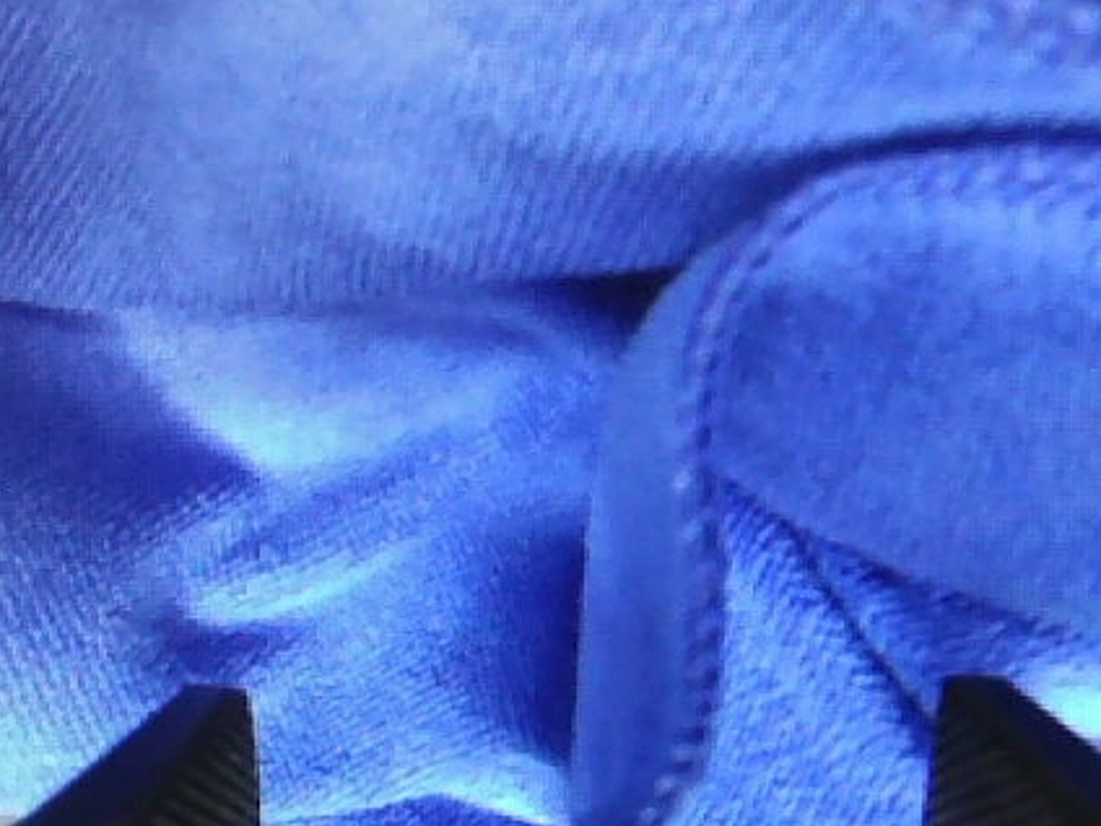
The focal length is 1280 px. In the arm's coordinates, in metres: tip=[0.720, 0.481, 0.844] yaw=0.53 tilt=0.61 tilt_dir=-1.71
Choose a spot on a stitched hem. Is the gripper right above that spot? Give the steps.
Stitched hem: at (645, 627)
Spot straight below the gripper: (586, 776)
Gap right in the picture ≈ 0.003 m
Gap up in the picture ≈ 0.025 m
Picture right, in the arm's axes = (cos(yaw), sin(yaw)) = (cos(0.53), sin(0.53)) = (0.863, 0.506)
Picture up, in the arm's axes = (-sin(yaw), cos(yaw)) = (-0.506, 0.863)
Move = gap right * picture right + gap up * picture up = 0.003 * (0.863, 0.506) + 0.025 * (-0.506, 0.863) = (-0.010, 0.023) m
Goal = tip + move = (0.720, 0.481) + (-0.010, 0.023) = (0.710, 0.504) m
Length of the move = sqrt((-0.010)^2 + 0.023^2) = 0.025 m
Lined up (within 0.02 m)? 0.025 >= 0.02, so no
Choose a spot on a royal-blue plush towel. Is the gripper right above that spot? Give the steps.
Royal-blue plush towel: at (544, 263)
Spot straight below the gripper: (586, 776)
Gap right in the picture ≈ -0.014 m
Gap up in the picture ≈ 0.042 m
Picture right, in the arm's axes = (cos(yaw), sin(yaw)) = (cos(0.53), sin(0.53)) = (0.863, 0.506)
Picture up, in the arm's axes = (-sin(yaw), cos(yaw)) = (-0.506, 0.863)
Move = gap right * picture right + gap up * picture up = -0.014 * (0.863, 0.506) + 0.042 * (-0.506, 0.863) = (-0.033, 0.029) m
Goal = tip + move = (0.720, 0.481) + (-0.033, 0.029) = (0.687, 0.510) m
Length of the move = sqrt((-0.033)^2 + 0.029^2) = 0.044 m
Lined up (within 0.02 m)? 0.044 >= 0.02, so no
